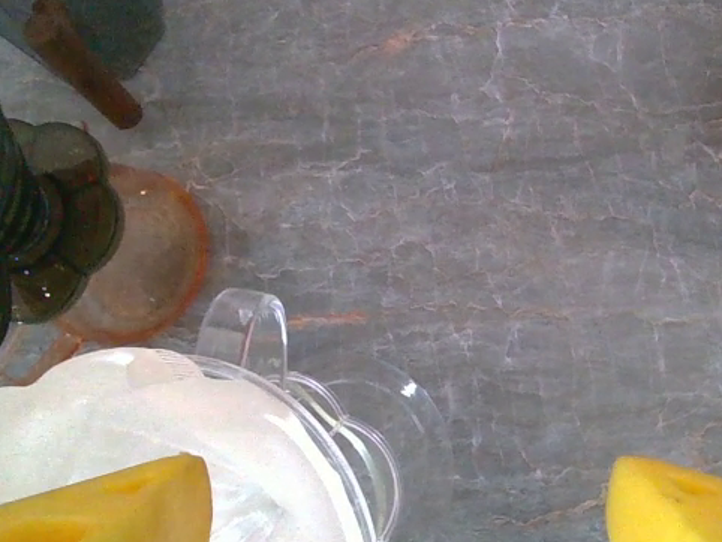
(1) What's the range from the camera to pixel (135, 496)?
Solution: about 7.8 centimetres
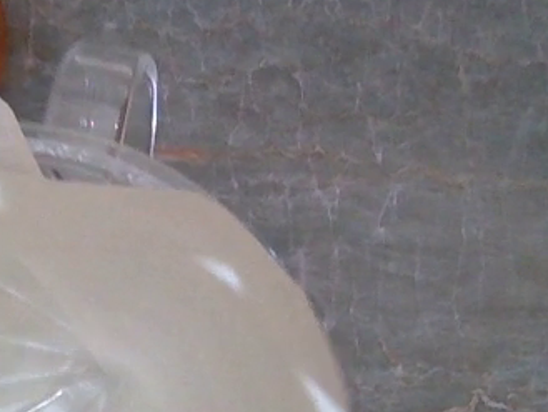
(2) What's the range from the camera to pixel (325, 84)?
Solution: about 28.8 centimetres
